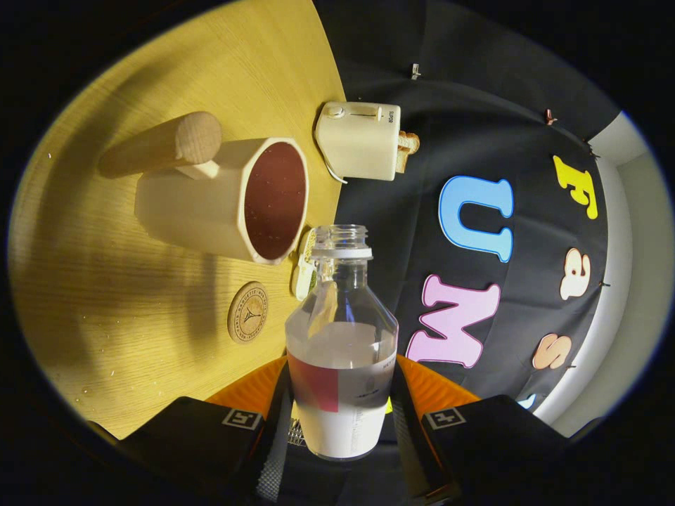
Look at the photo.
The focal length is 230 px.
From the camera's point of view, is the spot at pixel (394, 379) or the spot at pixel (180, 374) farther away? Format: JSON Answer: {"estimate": "spot at pixel (180, 374)"}
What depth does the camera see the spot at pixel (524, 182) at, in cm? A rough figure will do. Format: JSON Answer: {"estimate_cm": 64}
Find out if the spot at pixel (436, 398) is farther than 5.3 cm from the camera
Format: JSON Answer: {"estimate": true}
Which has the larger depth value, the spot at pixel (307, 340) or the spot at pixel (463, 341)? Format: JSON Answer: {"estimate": "spot at pixel (463, 341)"}
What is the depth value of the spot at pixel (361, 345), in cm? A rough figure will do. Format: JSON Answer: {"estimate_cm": 9}
